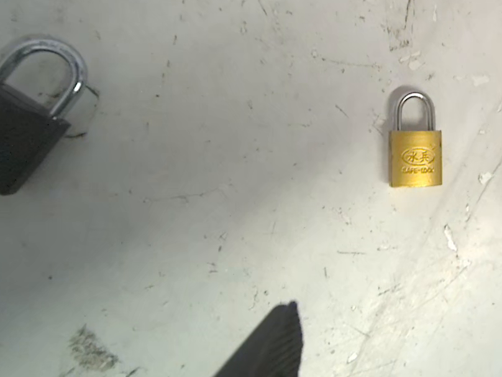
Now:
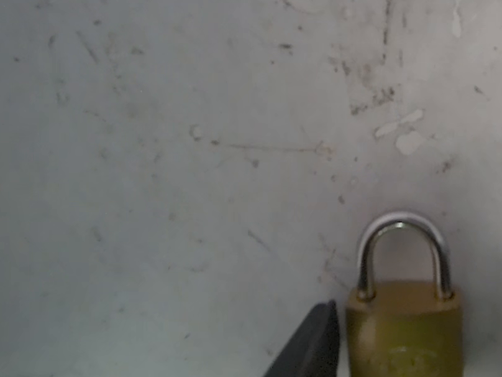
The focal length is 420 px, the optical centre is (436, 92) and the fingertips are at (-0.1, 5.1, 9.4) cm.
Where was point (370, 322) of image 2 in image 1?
[402, 137]
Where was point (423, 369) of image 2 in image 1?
[426, 158]
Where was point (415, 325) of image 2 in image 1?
[422, 137]
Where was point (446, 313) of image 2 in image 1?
[435, 133]
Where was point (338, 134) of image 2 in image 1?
[383, 59]
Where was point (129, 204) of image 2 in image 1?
[272, 88]
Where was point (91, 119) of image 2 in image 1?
[257, 42]
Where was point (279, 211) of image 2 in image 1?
[352, 95]
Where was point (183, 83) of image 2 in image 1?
[311, 29]
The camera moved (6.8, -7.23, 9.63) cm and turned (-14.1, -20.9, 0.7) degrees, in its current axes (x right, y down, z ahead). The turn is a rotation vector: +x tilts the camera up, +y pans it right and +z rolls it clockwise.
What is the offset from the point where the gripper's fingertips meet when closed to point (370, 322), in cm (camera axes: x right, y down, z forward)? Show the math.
In image 1: (402, 137)
Lens distortion: small
With the camera's turn undone = (402, 137) rotated by (14.1, 20.9, -0.7) degrees = (560, 31)
Disparity in y = 31 - 322 = -291 px
Pixels from centre = 31 - 92 = -61 px
Depth = (focal length · move down - pixels from centre · move ahead) / disparity = (420 · (-7.23) - (-61) · 9.63) / (-291) = (-3036.6 - (-587.43)) / (-291) = -2449.17 / (-291) = 8.4 cm
Right of the camera ≈ -1.3 cm
Down from the camera ≈ 4.3 cm
Offset = (right, down, depth) - fingertips = (-1.3, 4.3, 8.4) - (-0.1, 5.1, 9.4) = (-1.2, -0.8, -1.0) cm
Between the fingers? maybe
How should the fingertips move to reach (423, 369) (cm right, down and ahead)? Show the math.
In image 1: (426, 158)
Lens distortion: small
With the camera's turn undone = (426, 158) rotated by (14.1, 20.9, -0.7) degrees = (585, 53)
Disparity in y = 53 - 369 = -316 px
Pixels from centre = 53 - 92 = -39 px
Depth = (focal length · move down - pixels from centre · move ahead) / disparity = (420 · (-7.23) - (-39) · 9.63) / (-316) = (-3036.6 - (-375.57)) / (-316) = -2661.03 / (-316) = 8.4 cm
Right of the camera ≈ -0.3 cm
Down from the camera ≈ 5.2 cm
Offset = (right, down, depth) - fingertips = (-0.3, 5.2, 8.4) - (-0.1, 5.1, 9.4) = (-0.2, 0.1, -1.0) cm
Between the fingers? yes
